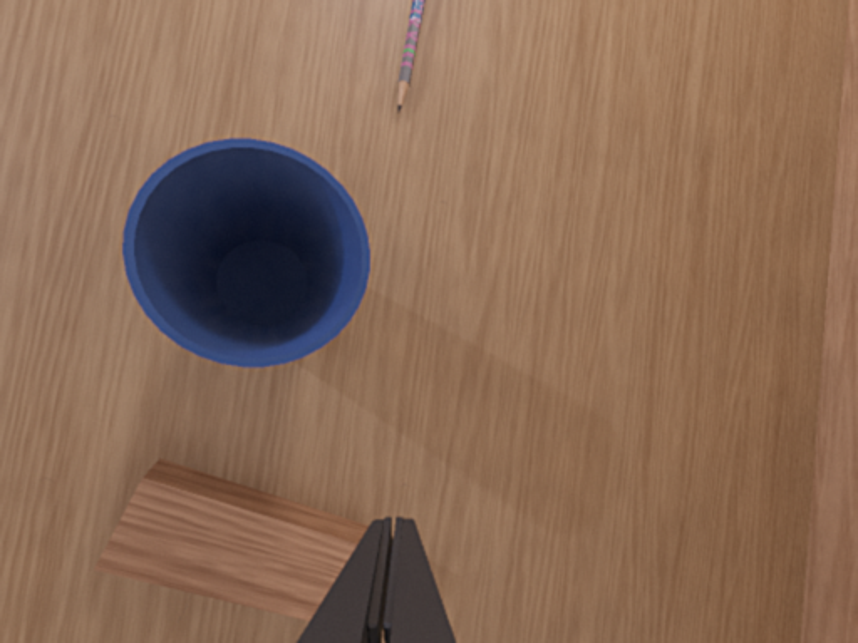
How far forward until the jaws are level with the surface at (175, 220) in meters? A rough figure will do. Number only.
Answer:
0.07
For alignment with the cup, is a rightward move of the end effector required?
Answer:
No.
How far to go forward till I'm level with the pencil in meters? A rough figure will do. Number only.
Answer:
0.19
